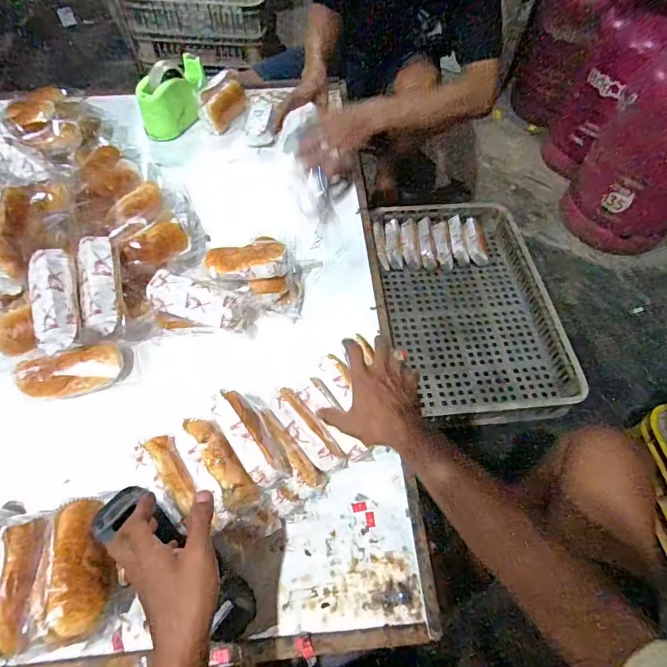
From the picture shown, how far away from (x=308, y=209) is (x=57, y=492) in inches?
24.87

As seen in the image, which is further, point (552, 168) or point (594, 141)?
point (552, 168)

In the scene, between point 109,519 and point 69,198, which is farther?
point 69,198

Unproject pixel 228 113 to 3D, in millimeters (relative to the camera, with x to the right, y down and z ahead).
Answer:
(-249, -523, 1021)

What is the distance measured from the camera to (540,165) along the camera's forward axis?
1442 millimetres

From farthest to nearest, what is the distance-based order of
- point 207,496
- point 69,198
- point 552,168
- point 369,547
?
point 552,168 → point 69,198 → point 369,547 → point 207,496

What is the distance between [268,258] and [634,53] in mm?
1182

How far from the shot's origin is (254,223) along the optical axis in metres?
0.883

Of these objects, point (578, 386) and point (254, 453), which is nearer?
point (254, 453)

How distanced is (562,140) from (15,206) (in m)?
1.479

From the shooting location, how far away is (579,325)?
1.142m

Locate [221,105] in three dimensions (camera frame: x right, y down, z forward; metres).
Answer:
(-0.263, -0.537, 1.011)

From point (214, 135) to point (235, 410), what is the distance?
0.752m

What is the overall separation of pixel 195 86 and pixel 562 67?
114.1 centimetres

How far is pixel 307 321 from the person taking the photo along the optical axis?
757 mm

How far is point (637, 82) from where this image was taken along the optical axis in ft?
3.688

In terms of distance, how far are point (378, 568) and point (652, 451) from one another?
632 mm

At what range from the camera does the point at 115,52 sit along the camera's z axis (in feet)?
6.451

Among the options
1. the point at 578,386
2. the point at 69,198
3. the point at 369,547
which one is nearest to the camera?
the point at 369,547

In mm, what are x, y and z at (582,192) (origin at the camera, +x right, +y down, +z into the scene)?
(746, -423, 1277)

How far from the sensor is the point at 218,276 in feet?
2.268

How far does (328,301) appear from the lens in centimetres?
78.9

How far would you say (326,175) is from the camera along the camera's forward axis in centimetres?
85.3
